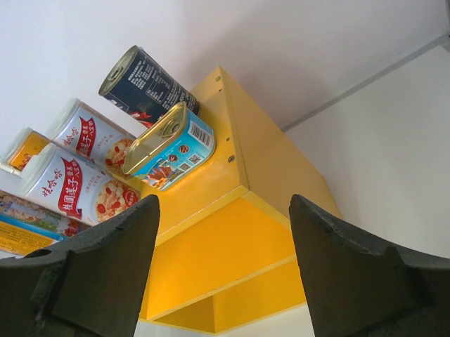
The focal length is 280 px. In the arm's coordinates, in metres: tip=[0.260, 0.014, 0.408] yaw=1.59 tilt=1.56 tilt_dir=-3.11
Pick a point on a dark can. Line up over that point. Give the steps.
Dark can: at (138, 86)
Going straight down, the gripper lands at: (407, 312)
Error right in the picture ≈ -0.113 m
Error up in the picture ≈ 0.186 m
Picture right, in the arm's axes = (cos(yaw), sin(yaw)) = (cos(1.59), sin(1.59)) = (-0.019, 1.000)
Picture up, in the arm's axes = (-sin(yaw), cos(yaw)) = (-1.000, -0.019)
Move = error right * picture right + error up * picture up = -0.113 * (-0.019, 1.000) + 0.186 * (-1.000, -0.019) = (-0.184, -0.117) m
Target = tip + move = (0.260, 0.014) + (-0.184, -0.117) = (0.076, -0.103) m
Length of the move = sqrt((-0.184)^2 + (-0.117)^2) = 0.218 m
Lined up to begin with (within 0.02 m)? 0.218 >= 0.02, so no
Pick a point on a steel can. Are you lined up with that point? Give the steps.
Steel can: at (180, 142)
Going straight down, the gripper lands at: (407, 312)
Error right in the picture ≈ -0.079 m
Error up in the picture ≈ 0.109 m
Picture right, in the arm's axes = (cos(yaw), sin(yaw)) = (cos(1.59), sin(1.59)) = (-0.019, 1.000)
Picture up, in the arm's axes = (-sin(yaw), cos(yaw)) = (-1.000, -0.019)
Move = error right * picture right + error up * picture up = -0.079 * (-0.019, 1.000) + 0.109 * (-1.000, -0.019) = (-0.107, -0.081) m
Target = tip + move = (0.260, 0.014) + (-0.107, -0.081) = (0.153, -0.067) m
Length of the move = sqrt((-0.107)^2 + (-0.081)^2) = 0.134 m
Lined up (within 0.02 m)? 0.134 >= 0.02, so no
